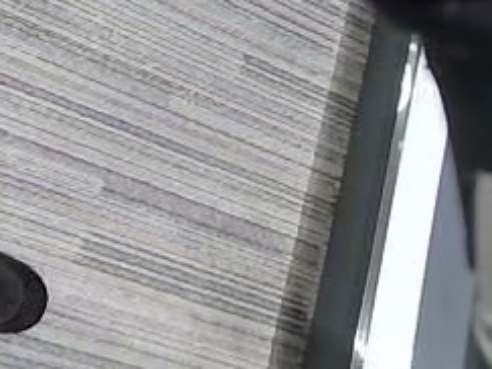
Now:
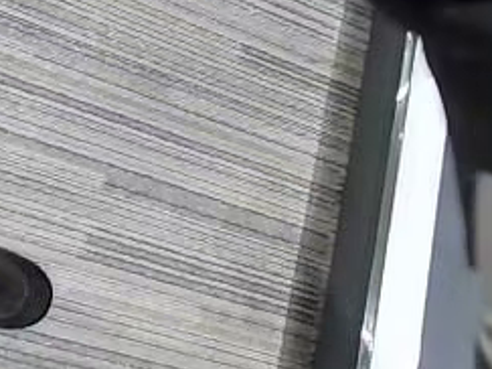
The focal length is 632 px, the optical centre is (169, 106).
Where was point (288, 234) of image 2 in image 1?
[281, 244]
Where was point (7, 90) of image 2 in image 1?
[9, 91]
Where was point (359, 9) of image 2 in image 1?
[360, 22]
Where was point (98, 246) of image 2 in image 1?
[94, 252]
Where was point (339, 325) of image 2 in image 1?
[328, 337]
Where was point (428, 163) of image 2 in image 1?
[425, 182]
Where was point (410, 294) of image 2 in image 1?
[402, 312]
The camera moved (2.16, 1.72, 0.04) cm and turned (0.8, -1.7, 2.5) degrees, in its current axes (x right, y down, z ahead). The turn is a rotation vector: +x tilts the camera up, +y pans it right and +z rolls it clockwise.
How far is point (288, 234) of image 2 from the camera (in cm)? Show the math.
Match in image 1: (281, 244)
Lens distortion: small
With the camera's turn undone = (281, 244) rotated by (-0.8, 1.7, -2.5) degrees = (307, 249)
Disparity in x = 307 - 288 = 19 px
Pixels from centre = 307 - 169 = 138 px
Depth = (focal length × move right - pixels from centre × move ahead) / disparity = (632 × 2.16 - 138 × 0.04) / 19 = (1365.12 - 5.52) / 19 = 1359.6 / 19 = 71.6 cm
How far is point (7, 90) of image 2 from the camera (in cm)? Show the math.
Match in image 1: (9, 91)
Lens distortion: small
With the camera's turn undone = (9, 91) rotated by (-0.8, 1.7, -2.5) degrees = (29, 106)
Disparity in x = 29 - 7 = 22 px
Pixels from centre = 29 - 169 = -140 px
Depth = (focal length × move right - pixels from centre × move ahead) / disparity = (632 × 2.16 - (-140) × 0.04) / 22 = (1365.12 - (-5.6)) / 22 = 1370.72 / 22 = 62.3 cm
